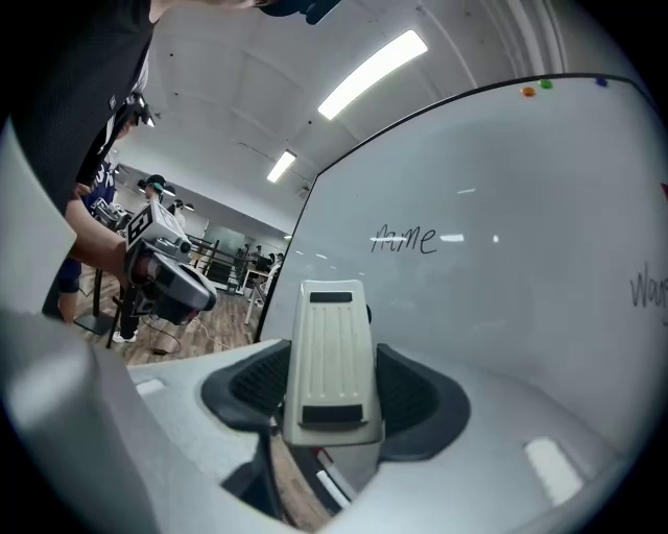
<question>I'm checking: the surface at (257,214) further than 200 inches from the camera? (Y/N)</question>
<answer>N</answer>
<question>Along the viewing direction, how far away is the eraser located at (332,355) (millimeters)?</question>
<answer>about 87 millimeters</answer>
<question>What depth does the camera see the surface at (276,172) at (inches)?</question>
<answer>about 117.1 inches</answer>
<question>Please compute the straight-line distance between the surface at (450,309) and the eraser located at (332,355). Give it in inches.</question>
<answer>about 6.6 inches</answer>
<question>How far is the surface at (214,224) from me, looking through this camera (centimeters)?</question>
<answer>about 431.0 centimeters</answer>
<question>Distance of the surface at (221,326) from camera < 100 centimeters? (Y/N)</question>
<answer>N</answer>
